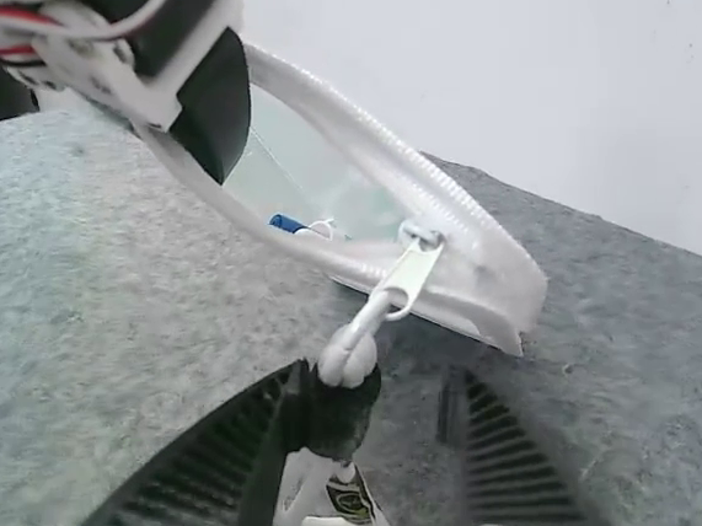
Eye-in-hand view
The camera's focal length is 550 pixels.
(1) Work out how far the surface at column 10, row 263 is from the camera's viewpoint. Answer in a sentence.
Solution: The camera is separated from the surface at column 10, row 263 by 14.0 inches.
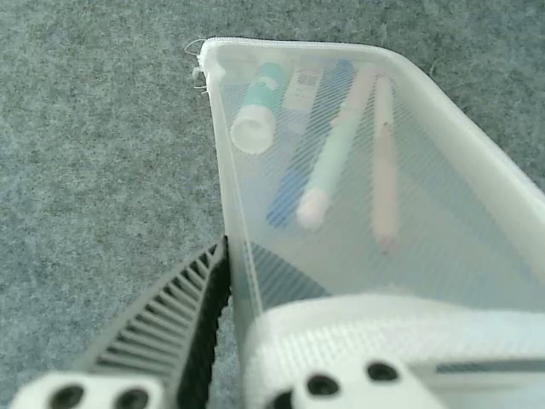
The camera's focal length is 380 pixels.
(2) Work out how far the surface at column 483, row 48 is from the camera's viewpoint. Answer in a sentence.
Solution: The camera is separated from the surface at column 483, row 48 by 10.4 inches.
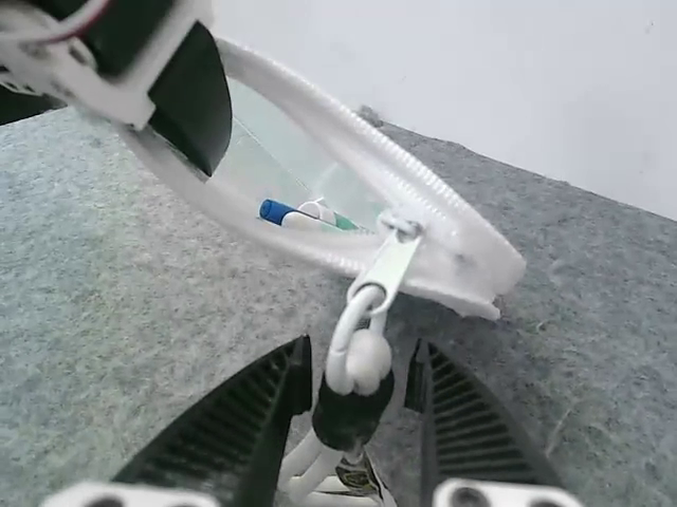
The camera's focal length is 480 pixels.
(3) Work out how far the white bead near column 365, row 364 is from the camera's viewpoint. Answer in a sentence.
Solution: The camera is separated from the white bead near column 365, row 364 by 4.6 inches.
